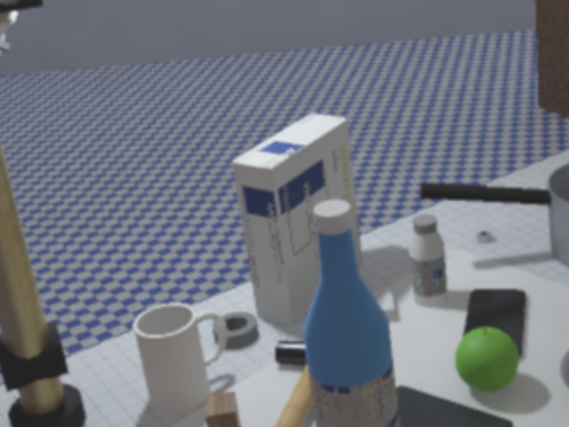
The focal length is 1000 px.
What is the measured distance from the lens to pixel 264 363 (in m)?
1.18

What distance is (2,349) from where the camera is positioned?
1.06 metres

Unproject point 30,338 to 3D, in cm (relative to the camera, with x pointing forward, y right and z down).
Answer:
(104.5, -25.3, 12.4)

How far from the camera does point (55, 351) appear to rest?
106.5 centimetres

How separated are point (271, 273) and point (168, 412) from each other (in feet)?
0.68

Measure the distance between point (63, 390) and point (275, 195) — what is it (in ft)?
1.02

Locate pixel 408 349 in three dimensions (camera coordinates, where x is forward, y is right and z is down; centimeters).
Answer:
(116.0, 14.3, 15.7)

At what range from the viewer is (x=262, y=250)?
3.984 ft

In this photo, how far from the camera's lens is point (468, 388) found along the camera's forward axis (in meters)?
1.08

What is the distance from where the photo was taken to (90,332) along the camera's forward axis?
2.63m

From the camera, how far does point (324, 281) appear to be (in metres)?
0.85

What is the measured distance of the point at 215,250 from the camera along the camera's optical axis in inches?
115.69
